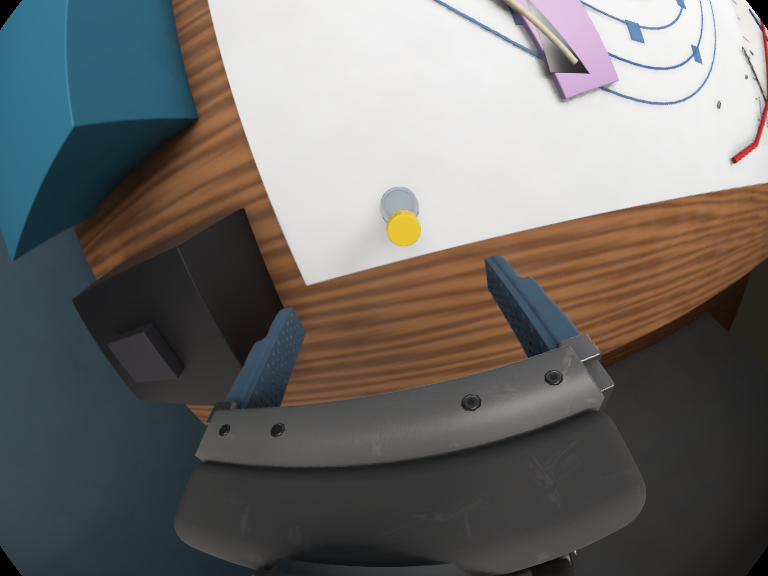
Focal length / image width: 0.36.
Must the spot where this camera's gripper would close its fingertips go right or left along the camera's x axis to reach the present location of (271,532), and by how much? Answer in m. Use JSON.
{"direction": "left", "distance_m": 0.026}

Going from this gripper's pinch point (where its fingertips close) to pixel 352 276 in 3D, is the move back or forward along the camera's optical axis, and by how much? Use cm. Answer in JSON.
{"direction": "forward", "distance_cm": 16.0}

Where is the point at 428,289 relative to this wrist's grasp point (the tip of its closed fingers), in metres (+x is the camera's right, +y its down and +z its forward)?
(0.049, -0.004, 0.167)

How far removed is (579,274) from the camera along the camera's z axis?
30.8 centimetres

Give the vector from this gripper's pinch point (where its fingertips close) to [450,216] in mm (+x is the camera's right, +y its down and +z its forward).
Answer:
(65, -79, 118)

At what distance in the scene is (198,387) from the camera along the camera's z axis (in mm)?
247

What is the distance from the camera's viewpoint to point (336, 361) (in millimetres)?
379

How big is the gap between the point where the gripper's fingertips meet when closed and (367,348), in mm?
226

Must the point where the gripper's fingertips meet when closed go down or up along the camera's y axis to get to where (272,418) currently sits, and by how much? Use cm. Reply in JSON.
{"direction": "down", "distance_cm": 3.1}

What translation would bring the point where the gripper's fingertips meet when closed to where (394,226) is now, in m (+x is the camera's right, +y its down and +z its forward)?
(0.005, -0.048, 0.033)

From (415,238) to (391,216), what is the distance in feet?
0.075

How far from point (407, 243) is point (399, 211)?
24 mm

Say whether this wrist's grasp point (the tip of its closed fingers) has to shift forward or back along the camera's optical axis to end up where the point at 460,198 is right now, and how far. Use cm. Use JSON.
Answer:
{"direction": "forward", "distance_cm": 10.9}

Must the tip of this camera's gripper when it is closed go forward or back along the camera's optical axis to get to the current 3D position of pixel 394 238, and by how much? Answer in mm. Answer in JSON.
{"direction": "forward", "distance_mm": 37}

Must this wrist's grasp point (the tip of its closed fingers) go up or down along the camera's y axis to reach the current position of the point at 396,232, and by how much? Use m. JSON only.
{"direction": "up", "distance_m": 0.044}

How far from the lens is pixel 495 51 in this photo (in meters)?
0.185

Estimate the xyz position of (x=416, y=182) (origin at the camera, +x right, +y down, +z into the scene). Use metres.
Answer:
(0.032, -0.102, 0.257)

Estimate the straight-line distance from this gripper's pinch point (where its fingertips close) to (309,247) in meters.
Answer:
0.167

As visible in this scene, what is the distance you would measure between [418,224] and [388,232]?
0.84 inches

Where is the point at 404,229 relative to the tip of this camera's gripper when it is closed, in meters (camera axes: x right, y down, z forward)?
(0.011, -0.046, 0.034)
